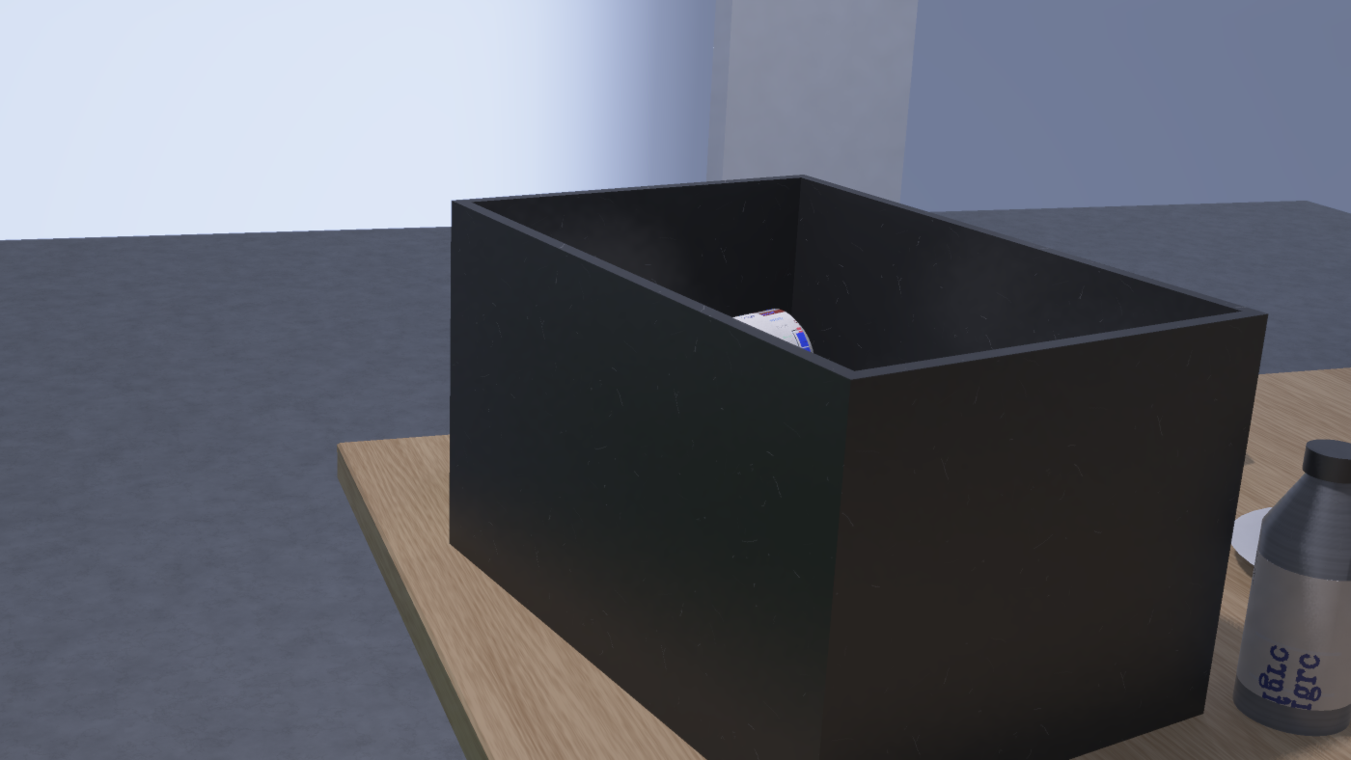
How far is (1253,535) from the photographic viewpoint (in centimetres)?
108.1

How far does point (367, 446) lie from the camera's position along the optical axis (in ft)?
3.928

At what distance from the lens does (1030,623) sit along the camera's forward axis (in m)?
0.772

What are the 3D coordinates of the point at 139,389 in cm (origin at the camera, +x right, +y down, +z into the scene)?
(-125.6, 2.1, 384.8)

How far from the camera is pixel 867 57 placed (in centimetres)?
294.6

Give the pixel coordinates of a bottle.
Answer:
(1302, 604)

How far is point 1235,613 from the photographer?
3.254 feet

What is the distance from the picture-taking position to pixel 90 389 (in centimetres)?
383.1

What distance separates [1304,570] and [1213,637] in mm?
59

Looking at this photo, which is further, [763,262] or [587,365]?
[763,262]

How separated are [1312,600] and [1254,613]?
37 mm

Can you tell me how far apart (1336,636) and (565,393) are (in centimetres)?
41.6

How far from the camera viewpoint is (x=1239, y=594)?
1.019 meters

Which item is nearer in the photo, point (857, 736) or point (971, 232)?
point (857, 736)

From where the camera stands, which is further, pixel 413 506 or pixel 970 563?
pixel 413 506

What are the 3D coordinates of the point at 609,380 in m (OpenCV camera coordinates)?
(-0.034, 0.000, 0.836)

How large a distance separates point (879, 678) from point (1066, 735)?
0.460ft

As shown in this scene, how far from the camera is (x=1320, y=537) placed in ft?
2.707
